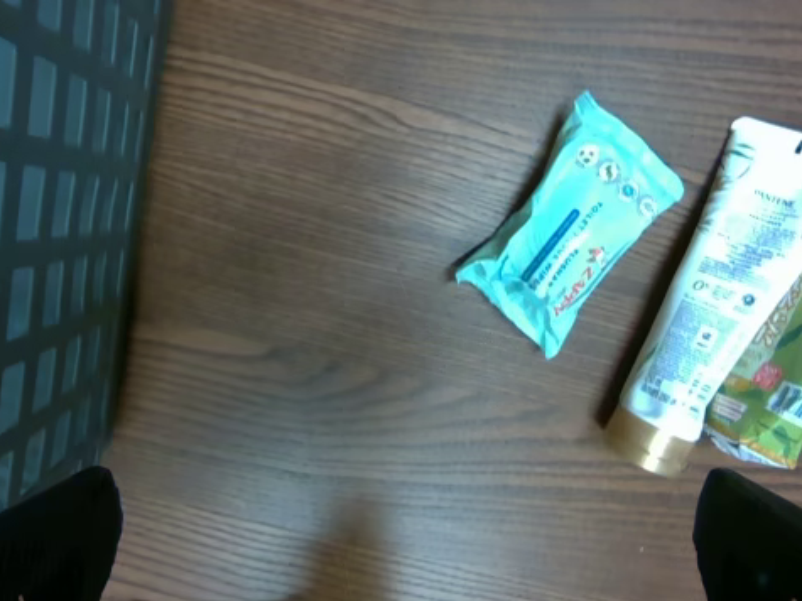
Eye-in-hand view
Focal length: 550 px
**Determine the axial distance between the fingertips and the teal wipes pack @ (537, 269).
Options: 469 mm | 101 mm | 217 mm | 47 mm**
217 mm

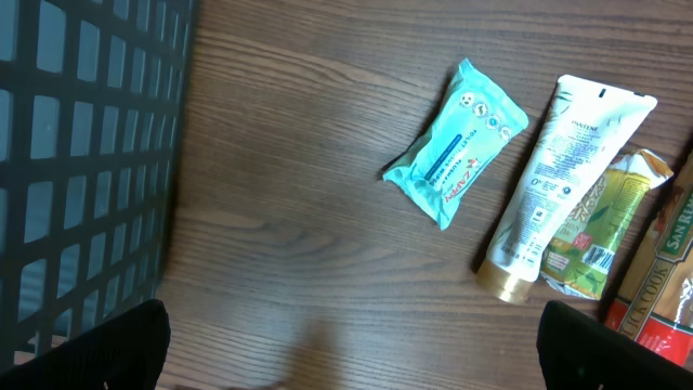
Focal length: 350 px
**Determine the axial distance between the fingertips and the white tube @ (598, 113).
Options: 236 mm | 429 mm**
236 mm

